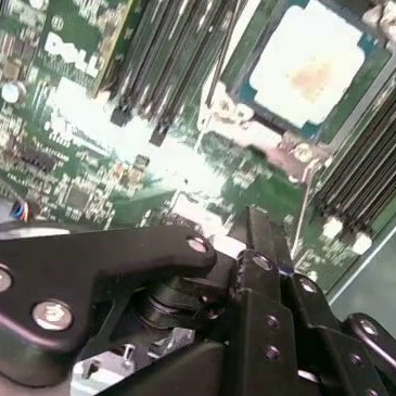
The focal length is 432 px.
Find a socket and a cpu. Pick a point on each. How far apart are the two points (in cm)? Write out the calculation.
Socket: pixel (245, 126), depth ~ 21.8 cm
Cpu: pixel (310, 63), depth ~ 20.0 cm
Difference across the image ~ 3.8 cm
Depth difference = 21.8 - 20.0 = 1.8 cm
Total distance = sqrt(difference across the image**2 + depth difference**2) = sqrt(3.8**2 + 1.8**2) = 4.2 cm
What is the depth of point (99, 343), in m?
0.099
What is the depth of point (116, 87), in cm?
20.7
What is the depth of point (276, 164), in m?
0.234
